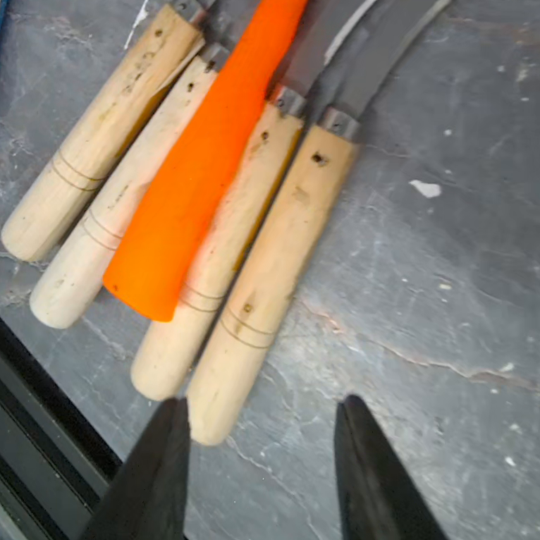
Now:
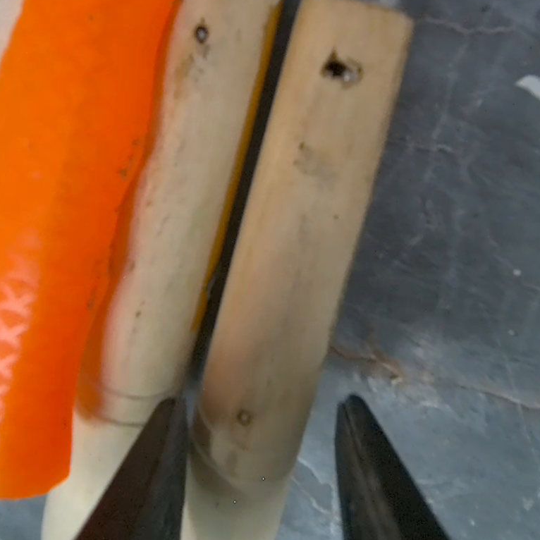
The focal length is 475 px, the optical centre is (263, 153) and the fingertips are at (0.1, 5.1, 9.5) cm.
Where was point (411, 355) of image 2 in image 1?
[346, 317]
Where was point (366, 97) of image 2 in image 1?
[327, 172]
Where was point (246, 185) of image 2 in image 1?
[271, 202]
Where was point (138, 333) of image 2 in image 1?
[209, 261]
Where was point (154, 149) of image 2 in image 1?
[234, 178]
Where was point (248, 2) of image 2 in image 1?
[286, 126]
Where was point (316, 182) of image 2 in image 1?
[300, 204]
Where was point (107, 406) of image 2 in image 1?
[188, 296]
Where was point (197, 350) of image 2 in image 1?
[233, 277]
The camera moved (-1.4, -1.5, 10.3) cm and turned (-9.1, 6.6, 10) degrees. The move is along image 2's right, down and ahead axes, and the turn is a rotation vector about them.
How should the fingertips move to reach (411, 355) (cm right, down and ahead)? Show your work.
Same point in image 1: (346, 317)
Lens distortion: small
Corrected for the turn = (346, 317) rotated by (9.1, -6.6, -10) degrees = (308, 224)
Parallax in y = 224 - 355 = -131 px
Pixels from centre = 224 - 153 = 71 px
Depth = (focal length · move down - pixels from centre · move ahead) / parallax = (475 · (-1.5) - 71 · 10.3) / (-131) = (-712.5 - 731.3) / (-131) = -1443.8 / (-131) = 11.0 cm
Right of the camera ≈ 3.4 cm
Down from the camera ≈ 4.4 cm
From the fingertips = (right, down, depth) - fingertips = (3.4, 4.4, 11.0) - (0.1, 5.1, 9.5) = (3.3, -0.7, 1.5) cm
Between the fingers? no
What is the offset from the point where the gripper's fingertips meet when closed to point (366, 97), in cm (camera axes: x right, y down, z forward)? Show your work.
Same point in image 1: (327, 172)
Lens distortion: small
Corrected for the turn = (327, 172) rotated by (9.1, -6.6, -10) degrees = (268, 90)
Parallax in x = 268 - 366 = -98 px
Pixels from centre = 268 - 263 = 5 px
Depth = (focal length · move right - pixels from centre · move ahead) / parallax = (475 · (-1.4) - 5 · 10.3) / (-98) = (-665 - 51.5) / (-98) = -716.5 / (-98) = 7.3 cm
Right of the camera = (x - centre x) · depth / focal length = (366 - 263) · 7.3 / 475 = 1.6 cm
Down from the camera = (y - centre y) · depth / focal length = (97 - 153) · 7.3 / 475 = -0.9 cm
From the fingertips = (right, down, depth) - fingertips = (1.6, -0.9, 7.3) - (0.1, 5.1, 9.5) = (1.5, -6.0, -2.2) cm
Between the fingers? no
